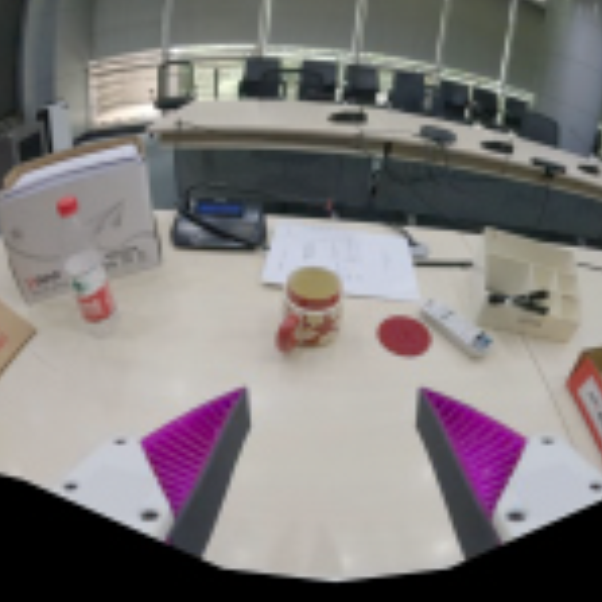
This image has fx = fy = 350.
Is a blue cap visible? no
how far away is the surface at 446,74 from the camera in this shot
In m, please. around 4.18 m
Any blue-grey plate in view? no
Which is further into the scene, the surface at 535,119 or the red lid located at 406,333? the surface at 535,119
